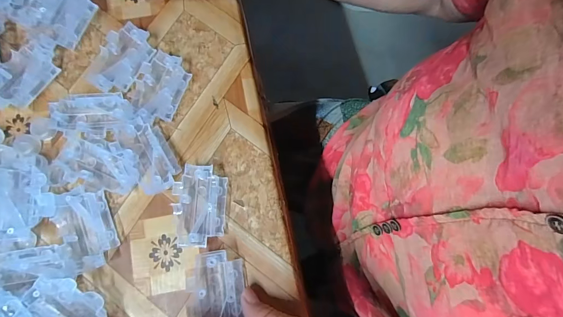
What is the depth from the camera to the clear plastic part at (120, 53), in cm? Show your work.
Edge pixels: (139, 28), (103, 91)
Actual size across the view ~ 6.9 cm
Size in pixels = sqrt((139 - 103)**2 + (91 - 28)**2) = 73 px
Focal length ~ 320 px
Depth = focal length * actual size / size in pixels = 320 * 6.9 / 73 = 30.2 cm
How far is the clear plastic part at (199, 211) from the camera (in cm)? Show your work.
Edge pixels: (199, 165), (200, 247)
Actual size across the view ~ 7.1 cm
Size in pixels = sqrt((200 - 199)**2 + (247 - 165)**2) = 82 px
Depth = focal length * actual size / size in pixels = 320 * 7.1 / 82 = 27.7 cm
